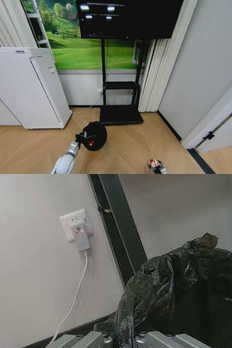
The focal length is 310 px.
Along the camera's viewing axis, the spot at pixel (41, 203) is ninety-five centimetres out.
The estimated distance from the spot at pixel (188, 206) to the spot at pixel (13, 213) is fifty-eight centimetres.
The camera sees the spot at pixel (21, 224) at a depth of ninety-five centimetres.
